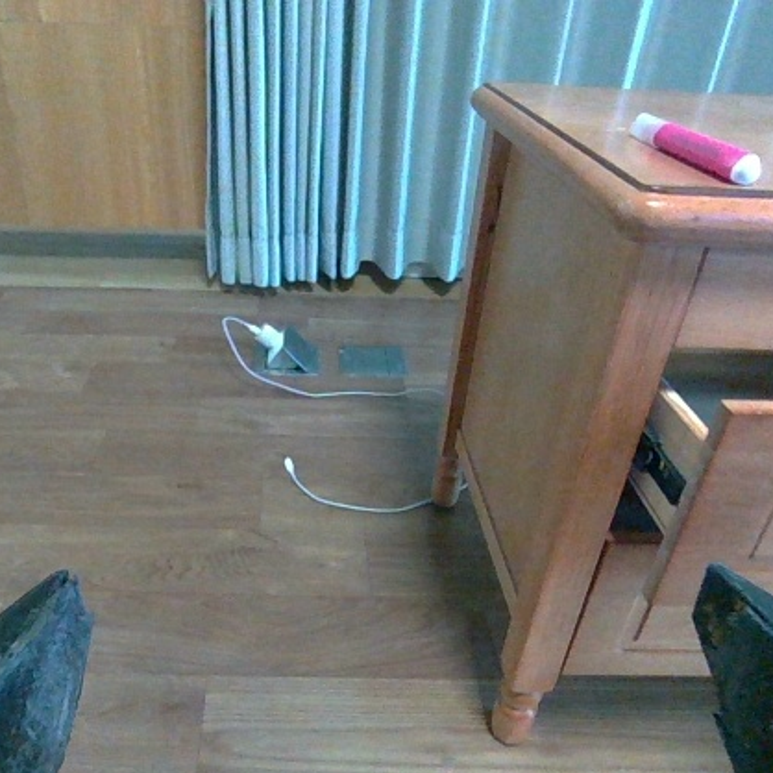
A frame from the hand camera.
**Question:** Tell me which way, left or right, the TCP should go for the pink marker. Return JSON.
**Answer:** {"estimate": "right"}

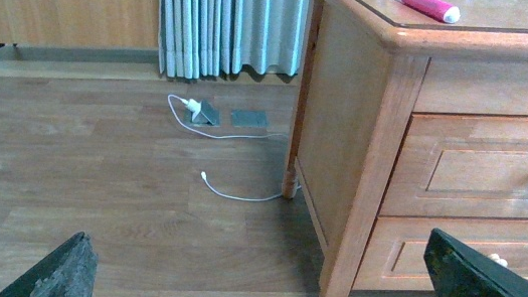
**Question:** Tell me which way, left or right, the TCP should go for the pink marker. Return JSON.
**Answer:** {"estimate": "right"}

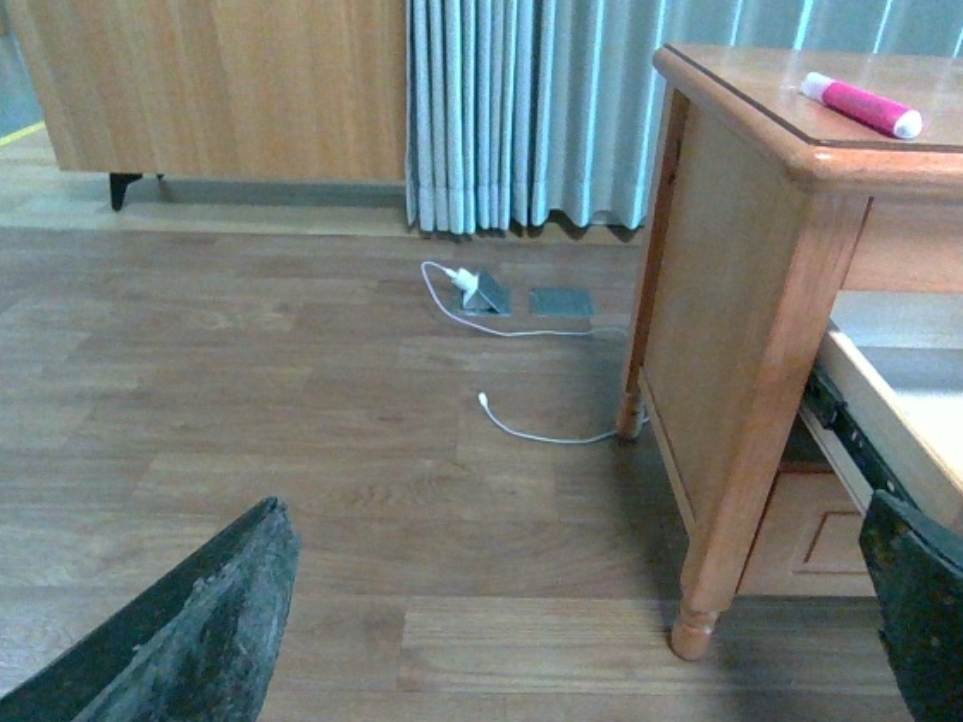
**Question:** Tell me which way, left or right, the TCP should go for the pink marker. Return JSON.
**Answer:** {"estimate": "right"}

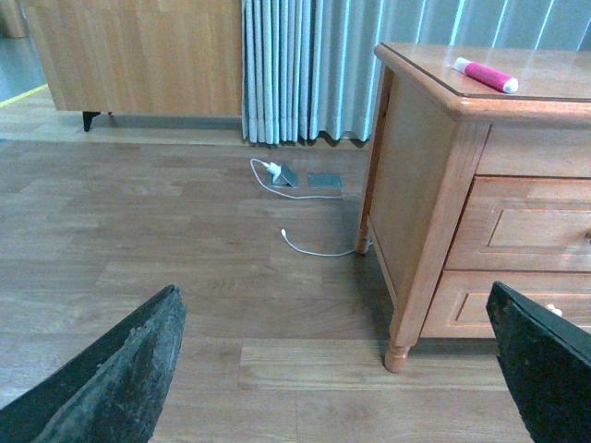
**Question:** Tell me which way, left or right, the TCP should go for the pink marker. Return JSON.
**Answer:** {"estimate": "right"}

